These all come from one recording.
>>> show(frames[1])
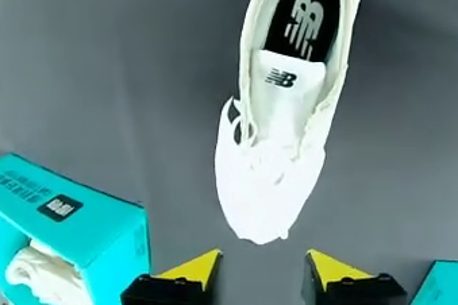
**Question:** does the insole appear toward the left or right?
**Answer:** right

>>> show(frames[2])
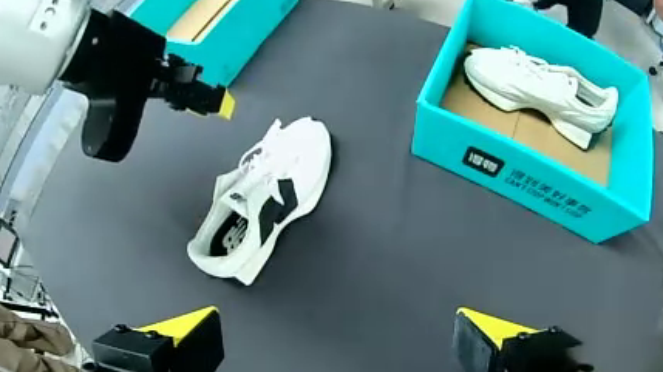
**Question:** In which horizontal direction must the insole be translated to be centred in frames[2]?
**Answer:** right

